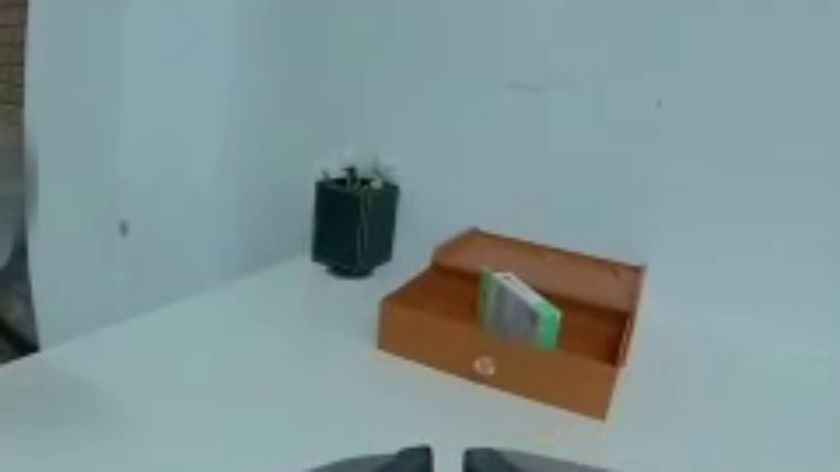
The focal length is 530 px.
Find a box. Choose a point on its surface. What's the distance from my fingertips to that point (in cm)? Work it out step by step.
Where the fingertips would meet: pixel (408, 430), depth ~ 10.7 cm
Box: pixel (425, 323), depth ~ 57.1 cm
Forward = object depth - fingertip depth = 57.1 - 10.7 = 46.4 cm
Right of the fingertips ~ -1.0 cm
Down from the fingertips ~ 10.3 cm
Total distance = sqrt(forward**2 + right**2 + down**2) = sqrt(46.4**2 + (-1.0)**2 + 10.3**2) = 47.5 cm
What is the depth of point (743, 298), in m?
0.695
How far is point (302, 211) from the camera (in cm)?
99.1
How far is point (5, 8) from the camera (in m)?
1.454
